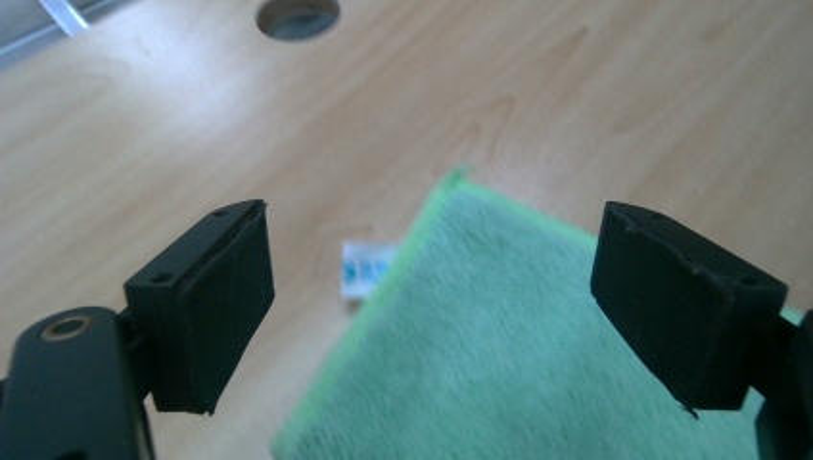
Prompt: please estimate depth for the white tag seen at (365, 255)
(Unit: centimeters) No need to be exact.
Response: 17 cm.

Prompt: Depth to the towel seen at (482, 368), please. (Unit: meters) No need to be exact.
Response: 0.15 m.

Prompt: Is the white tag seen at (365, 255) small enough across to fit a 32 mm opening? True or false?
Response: True.

